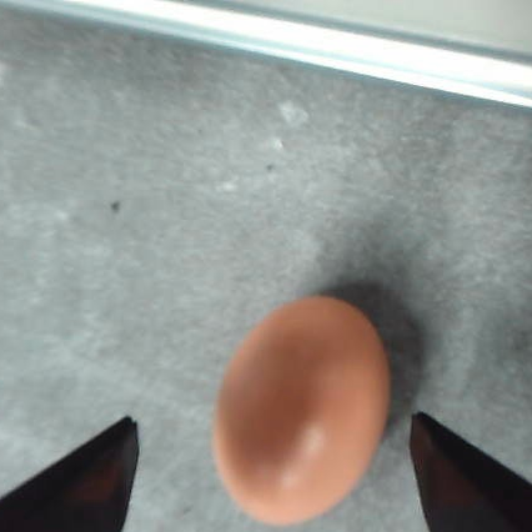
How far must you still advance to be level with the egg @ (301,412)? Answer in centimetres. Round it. roughly 1 cm
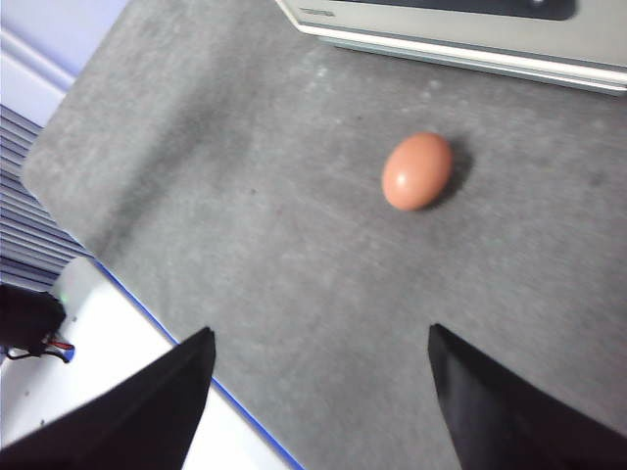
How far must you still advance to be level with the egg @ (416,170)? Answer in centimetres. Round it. roughly 19 cm
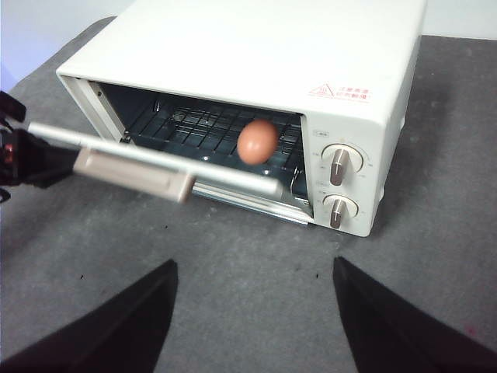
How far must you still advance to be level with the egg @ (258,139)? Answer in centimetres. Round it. roughly 28 cm
